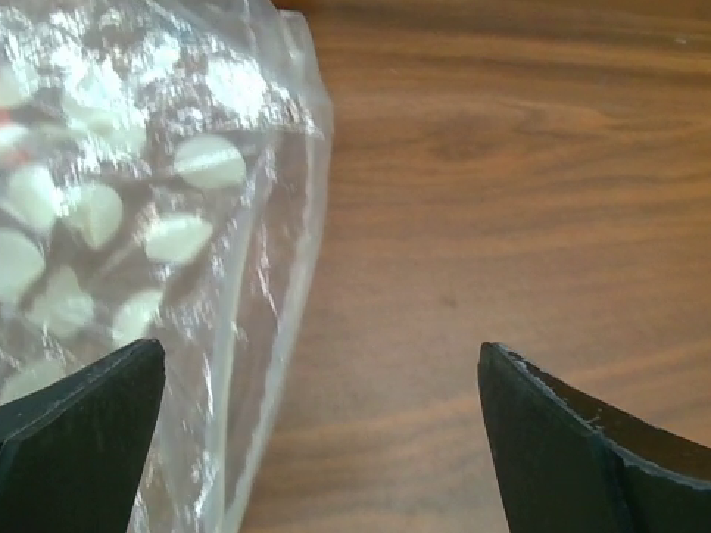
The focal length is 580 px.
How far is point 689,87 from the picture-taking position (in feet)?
1.133

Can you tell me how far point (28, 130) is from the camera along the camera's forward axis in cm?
21.9

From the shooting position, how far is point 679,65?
0.350 m

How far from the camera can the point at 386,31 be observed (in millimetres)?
322

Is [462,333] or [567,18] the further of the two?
[567,18]

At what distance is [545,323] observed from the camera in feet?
0.923

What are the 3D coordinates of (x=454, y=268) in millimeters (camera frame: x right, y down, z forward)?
(48, 1, 283)

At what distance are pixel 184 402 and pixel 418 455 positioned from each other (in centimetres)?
10.3

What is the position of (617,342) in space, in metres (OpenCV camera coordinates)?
(0.130, 0.038, 0.284)

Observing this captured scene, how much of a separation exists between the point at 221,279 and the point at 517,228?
0.152 m

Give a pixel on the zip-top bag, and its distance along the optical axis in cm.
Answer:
(64, 200), 22.4 cm

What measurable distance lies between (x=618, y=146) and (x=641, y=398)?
0.140m

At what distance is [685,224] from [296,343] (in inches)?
8.74

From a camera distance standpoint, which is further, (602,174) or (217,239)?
(602,174)

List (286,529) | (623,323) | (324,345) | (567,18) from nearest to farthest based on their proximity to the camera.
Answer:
(286,529)
(324,345)
(623,323)
(567,18)

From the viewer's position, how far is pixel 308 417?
25.0 cm

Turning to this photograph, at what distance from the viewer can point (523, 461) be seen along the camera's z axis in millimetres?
111

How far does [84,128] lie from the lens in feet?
0.744
